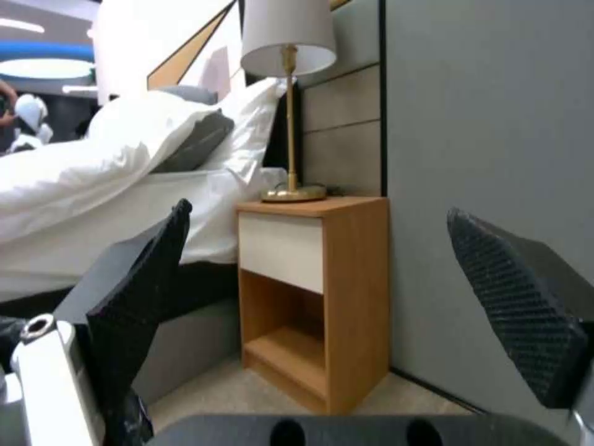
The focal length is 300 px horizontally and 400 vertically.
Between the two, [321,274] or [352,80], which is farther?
[352,80]

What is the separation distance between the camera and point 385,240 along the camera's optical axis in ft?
3.053

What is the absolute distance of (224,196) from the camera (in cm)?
100.1

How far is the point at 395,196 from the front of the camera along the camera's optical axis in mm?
917

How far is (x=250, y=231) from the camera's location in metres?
0.967

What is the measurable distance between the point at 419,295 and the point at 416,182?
0.811ft

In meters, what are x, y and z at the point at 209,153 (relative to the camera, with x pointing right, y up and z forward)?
(-0.313, 0.190, 1.104)

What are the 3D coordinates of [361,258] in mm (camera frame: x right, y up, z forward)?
(185, -74, 845)

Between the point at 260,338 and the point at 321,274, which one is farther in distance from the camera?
the point at 260,338

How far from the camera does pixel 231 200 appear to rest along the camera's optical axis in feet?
3.337

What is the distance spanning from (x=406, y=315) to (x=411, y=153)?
36.2 centimetres

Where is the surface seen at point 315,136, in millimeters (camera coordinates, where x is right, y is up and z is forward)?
(77, 248, 1153)

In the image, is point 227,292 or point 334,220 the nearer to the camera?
point 334,220

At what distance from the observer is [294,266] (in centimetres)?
82.8

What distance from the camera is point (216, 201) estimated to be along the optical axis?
984mm

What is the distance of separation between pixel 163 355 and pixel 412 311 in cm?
74.7

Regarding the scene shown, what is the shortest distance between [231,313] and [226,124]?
50.9 centimetres

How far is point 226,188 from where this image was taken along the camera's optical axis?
1009 mm

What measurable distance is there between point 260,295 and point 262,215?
250 millimetres

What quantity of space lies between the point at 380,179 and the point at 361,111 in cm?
18.5

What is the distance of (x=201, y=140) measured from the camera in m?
1.042
